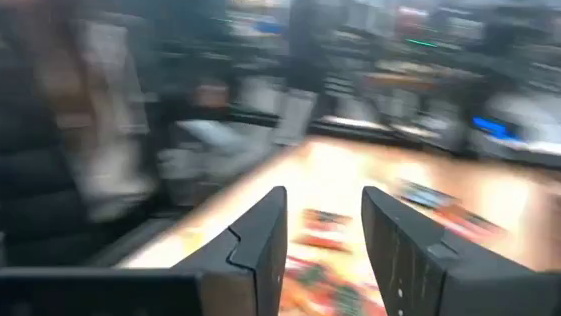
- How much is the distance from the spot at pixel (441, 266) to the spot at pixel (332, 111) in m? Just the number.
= 0.770
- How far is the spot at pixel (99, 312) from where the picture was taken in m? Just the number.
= 0.037
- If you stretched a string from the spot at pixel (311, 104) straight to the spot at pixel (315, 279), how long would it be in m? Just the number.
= 0.531
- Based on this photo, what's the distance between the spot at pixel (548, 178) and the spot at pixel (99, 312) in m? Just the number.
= 0.748
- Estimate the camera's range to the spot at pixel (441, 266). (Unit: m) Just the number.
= 0.062
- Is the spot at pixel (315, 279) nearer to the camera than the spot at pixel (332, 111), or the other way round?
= spot at pixel (315, 279)
